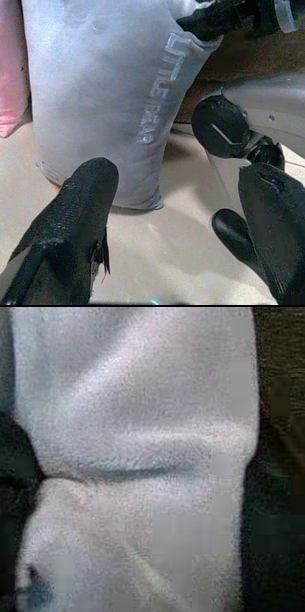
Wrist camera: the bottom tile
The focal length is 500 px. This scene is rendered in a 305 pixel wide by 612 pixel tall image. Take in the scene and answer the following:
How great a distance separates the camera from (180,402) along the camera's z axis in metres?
0.07

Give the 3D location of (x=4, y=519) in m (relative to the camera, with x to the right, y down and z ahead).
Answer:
(-0.019, 0.008, 0.062)

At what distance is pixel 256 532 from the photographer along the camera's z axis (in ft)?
0.21

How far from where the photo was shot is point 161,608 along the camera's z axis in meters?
0.06

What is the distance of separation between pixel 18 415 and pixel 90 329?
0.80 inches

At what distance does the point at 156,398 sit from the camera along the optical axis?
0.232 ft

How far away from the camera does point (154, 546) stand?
0.212 feet

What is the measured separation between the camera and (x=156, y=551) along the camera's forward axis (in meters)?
0.07

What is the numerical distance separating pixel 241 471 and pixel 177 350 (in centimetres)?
1.9

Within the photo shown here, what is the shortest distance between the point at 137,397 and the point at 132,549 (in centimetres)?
2.1

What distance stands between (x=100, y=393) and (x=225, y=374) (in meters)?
0.02

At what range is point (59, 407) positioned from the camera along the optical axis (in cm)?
7.4

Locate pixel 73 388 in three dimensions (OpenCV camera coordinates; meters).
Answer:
(-0.012, -0.010, 0.073)

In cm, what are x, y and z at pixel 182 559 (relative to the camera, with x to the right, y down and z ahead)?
(0.3, 1.2, 6.4)

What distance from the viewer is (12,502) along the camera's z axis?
65mm

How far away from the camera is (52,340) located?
0.07 meters
